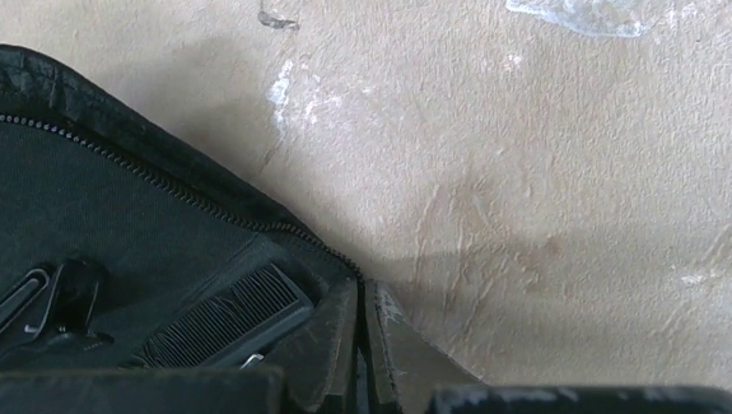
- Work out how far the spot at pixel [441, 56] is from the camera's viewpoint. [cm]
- The camera is 13.8 centimeters from the spot at pixel [441, 56].
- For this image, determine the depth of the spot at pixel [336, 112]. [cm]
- It's roughly 15.1 centimeters from the lens.
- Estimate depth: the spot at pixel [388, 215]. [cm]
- 15.2 centimeters, roughly.
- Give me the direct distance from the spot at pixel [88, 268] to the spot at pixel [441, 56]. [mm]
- About 118 millimeters.
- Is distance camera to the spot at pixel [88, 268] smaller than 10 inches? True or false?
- true
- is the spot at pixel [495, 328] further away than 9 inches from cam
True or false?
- false
